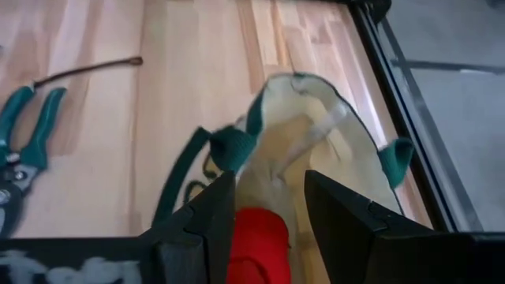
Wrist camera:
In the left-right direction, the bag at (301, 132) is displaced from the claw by 2.9 cm right.
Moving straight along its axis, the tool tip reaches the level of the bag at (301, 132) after 9.8 cm.
